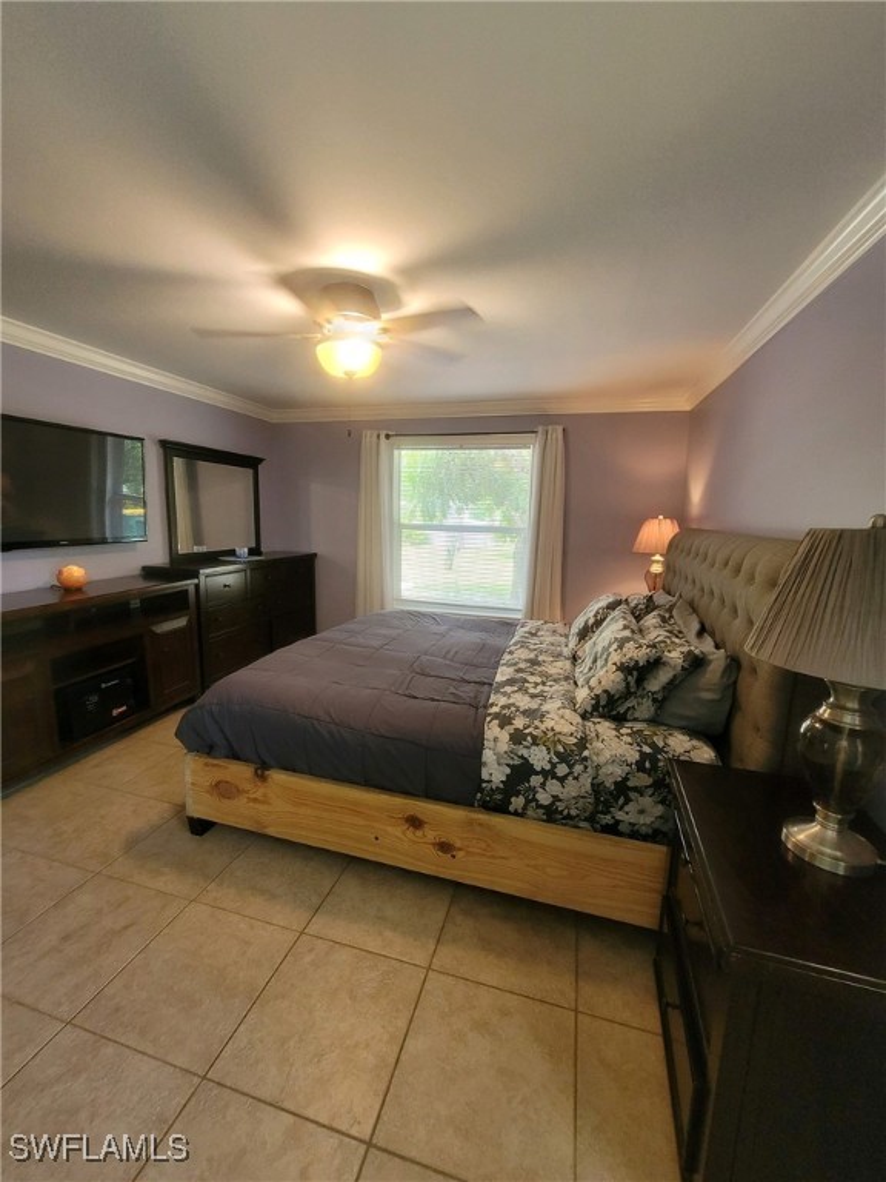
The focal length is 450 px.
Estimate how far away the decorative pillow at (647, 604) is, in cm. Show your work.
Endpoints: (629, 610), (675, 601)
Actual size ≈ 24.3 cm
Size in pixels = sqrt((675 - 629)^2 + (610 - 601)^2) = 47 px
Depth = focal length * actual size / size in pixels = 450 * 24.3 / 47 = 232.7 cm
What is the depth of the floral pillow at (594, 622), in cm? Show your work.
Endpoints: (620, 596), (569, 654)
Actual size ≈ 40.9 cm
Size in pixels = sqrt((620 - 569)^2 + (654 - 596)^2) = 77 px
Depth = focal length * actual size / size in pixels = 450 * 40.9 / 77 = 239.0 cm
